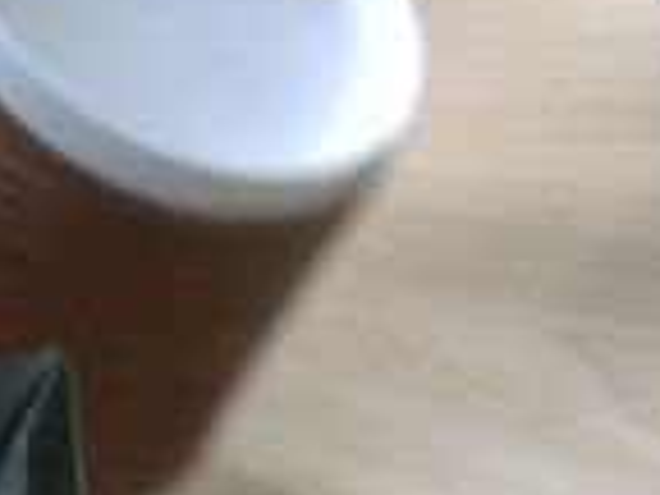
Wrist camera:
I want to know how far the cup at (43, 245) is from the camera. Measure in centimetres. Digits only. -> 14.0
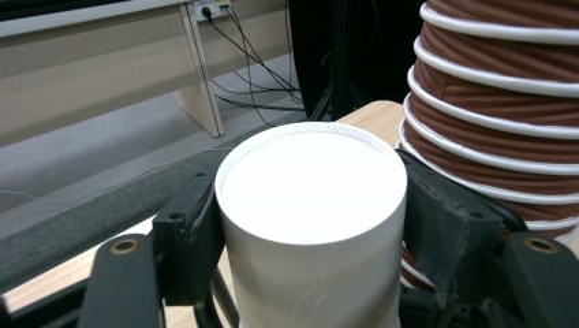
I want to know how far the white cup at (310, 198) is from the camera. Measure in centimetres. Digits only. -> 8.2
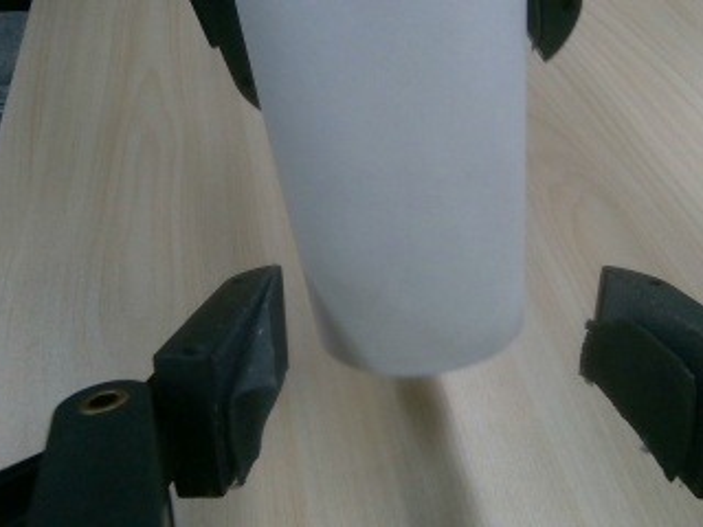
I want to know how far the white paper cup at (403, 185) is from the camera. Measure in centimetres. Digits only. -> 9.1
